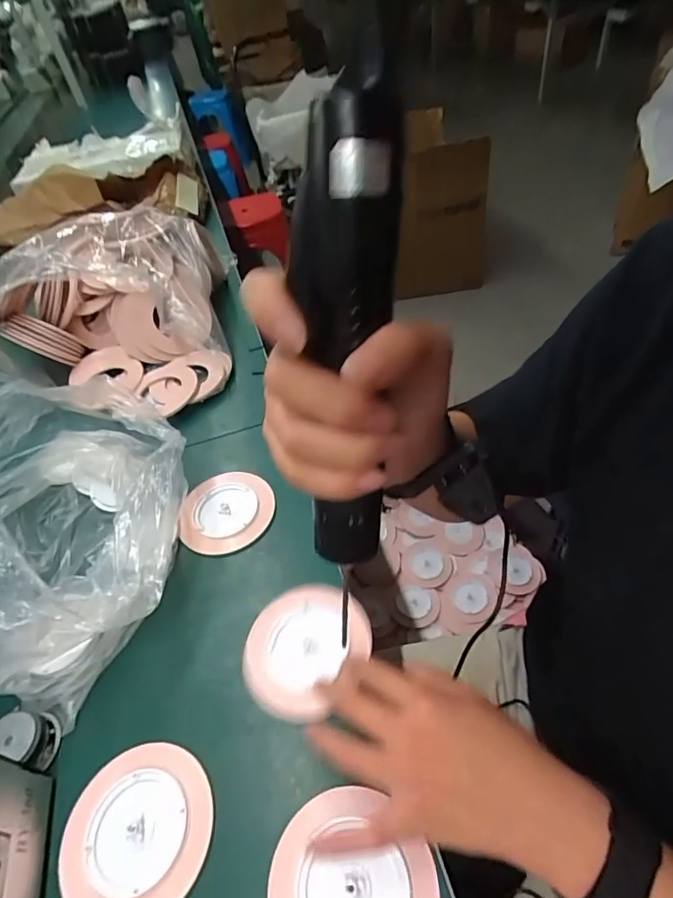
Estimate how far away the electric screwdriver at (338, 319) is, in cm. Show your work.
Opposite edges: (365, 49), (330, 563)
Real size parallel to the image plane ~ 22.6 cm
Size in the image = sqrt((365 - 330)**2 + (563 - 49)**2) = 515 px
Focal length ~ 490 px
Distance = focal length * real size / size in the image = 490 * 22.6 / 515 = 21.5 cm
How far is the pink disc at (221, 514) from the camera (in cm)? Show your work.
Opposite edges: (180, 513), (274, 513)
Real size parallel to the image plane ~ 9.9 cm
Size in the image = 274 - 180 = 94 px
Distance = focal length * real size / size in the image = 490 * 9.9 / 94 = 51.6 cm
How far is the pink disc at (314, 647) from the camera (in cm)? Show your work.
Opposite edges: (308, 585), (308, 722)
Real size parallel to the image plane ~ 11.3 cm
Size in the image = 722 - 585 = 137 px
Distance = focal length * real size / size in the image = 490 * 11.3 / 137 = 40.4 cm
